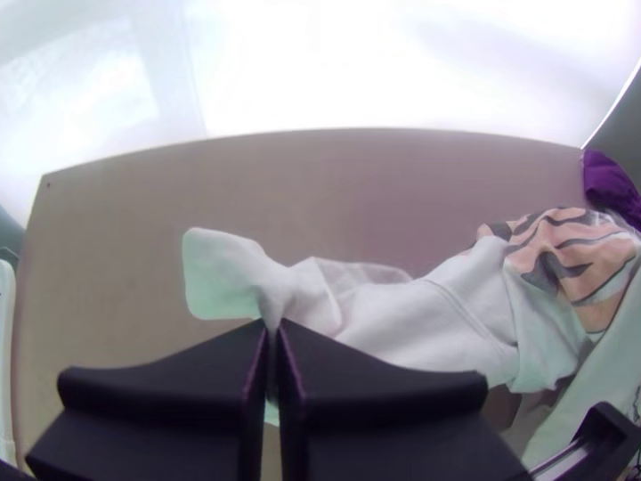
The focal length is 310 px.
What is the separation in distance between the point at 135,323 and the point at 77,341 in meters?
0.07

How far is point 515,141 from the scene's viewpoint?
0.47 meters

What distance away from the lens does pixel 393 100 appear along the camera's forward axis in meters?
0.57

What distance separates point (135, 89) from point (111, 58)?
0.08 meters

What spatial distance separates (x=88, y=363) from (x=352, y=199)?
1.097ft

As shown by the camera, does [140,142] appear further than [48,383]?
Yes

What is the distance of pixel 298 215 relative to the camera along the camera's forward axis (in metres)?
0.33

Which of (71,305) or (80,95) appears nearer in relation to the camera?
(71,305)

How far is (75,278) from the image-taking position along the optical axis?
0.26m

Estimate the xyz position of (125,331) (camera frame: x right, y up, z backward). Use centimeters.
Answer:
(-18.5, -8.9, -24.3)

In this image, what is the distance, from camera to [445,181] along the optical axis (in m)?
0.39

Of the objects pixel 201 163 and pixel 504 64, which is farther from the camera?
pixel 504 64

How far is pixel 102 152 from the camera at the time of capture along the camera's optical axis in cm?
49.5

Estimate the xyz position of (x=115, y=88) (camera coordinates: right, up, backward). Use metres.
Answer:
(-0.344, 0.272, -0.398)

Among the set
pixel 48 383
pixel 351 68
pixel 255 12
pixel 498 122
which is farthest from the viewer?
pixel 498 122

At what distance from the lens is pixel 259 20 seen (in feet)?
1.25

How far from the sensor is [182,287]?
0.27m

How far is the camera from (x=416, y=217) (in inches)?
13.72

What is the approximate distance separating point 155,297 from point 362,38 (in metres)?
0.50

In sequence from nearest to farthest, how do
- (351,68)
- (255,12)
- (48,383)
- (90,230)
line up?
(48,383) → (90,230) → (255,12) → (351,68)

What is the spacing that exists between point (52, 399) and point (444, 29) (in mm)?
793

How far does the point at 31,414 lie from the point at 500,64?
0.98m

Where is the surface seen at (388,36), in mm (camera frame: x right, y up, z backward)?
(134, 354, -446)
